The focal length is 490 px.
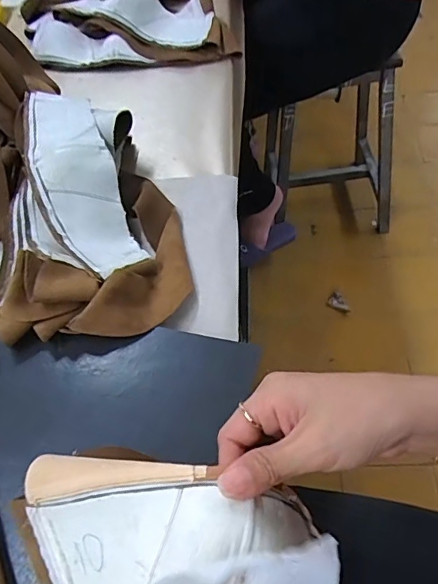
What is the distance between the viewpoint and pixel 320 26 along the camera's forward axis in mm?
1025

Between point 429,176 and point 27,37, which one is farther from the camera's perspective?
point 429,176

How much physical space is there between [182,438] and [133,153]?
391mm

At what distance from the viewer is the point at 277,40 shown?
106.2 cm

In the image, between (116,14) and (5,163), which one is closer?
(5,163)

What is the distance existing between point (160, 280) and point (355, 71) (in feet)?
2.841

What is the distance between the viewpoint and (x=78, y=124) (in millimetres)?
576

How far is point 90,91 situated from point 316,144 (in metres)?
1.043

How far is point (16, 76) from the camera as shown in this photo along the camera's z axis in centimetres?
62.1

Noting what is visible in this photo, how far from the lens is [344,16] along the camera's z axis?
0.997m

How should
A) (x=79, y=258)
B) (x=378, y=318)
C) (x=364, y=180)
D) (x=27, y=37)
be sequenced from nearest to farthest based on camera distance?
(x=79, y=258), (x=27, y=37), (x=378, y=318), (x=364, y=180)

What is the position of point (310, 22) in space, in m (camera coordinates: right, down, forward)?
(0.188, -0.553, 1.014)

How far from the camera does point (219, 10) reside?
788 mm

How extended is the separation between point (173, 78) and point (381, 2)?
0.517m

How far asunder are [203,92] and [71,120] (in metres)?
0.211

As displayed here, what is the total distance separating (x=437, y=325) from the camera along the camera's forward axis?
4.073 ft

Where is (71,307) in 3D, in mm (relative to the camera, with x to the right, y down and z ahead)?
(-133, 14, 441)

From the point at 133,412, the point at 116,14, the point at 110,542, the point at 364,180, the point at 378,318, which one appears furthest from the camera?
the point at 364,180

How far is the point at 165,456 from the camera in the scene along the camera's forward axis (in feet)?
1.321

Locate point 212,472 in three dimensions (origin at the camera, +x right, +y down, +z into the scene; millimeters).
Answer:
(-4, 100, 269)

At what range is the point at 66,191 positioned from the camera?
20.21 inches

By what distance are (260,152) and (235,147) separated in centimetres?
92.5

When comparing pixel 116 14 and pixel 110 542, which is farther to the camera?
pixel 116 14
